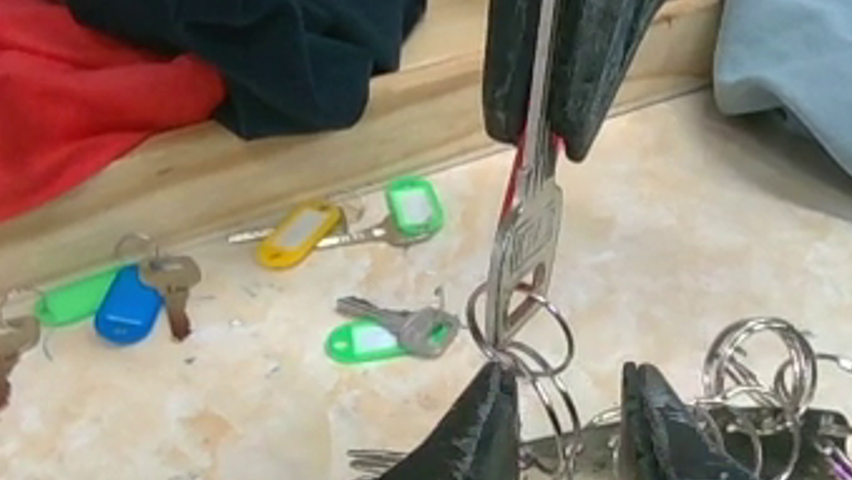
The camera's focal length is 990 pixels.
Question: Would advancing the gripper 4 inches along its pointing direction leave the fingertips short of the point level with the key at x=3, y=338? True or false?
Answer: true

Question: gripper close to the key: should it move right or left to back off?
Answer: right

